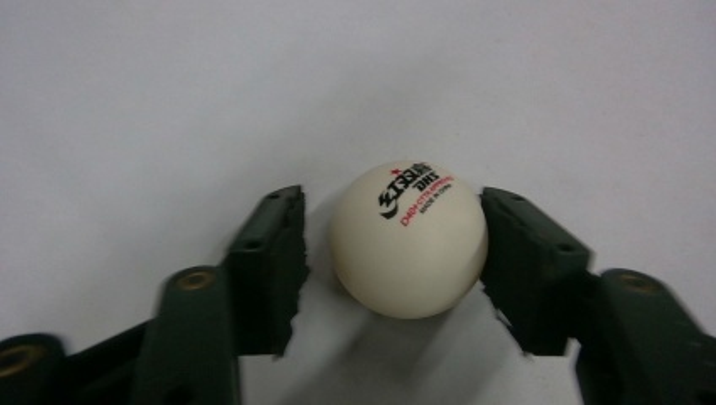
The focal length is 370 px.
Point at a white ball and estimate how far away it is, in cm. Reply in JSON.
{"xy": [409, 228], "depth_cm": 7.2}
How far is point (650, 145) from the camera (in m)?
0.13
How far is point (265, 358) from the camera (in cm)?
10.5
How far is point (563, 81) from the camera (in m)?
0.13
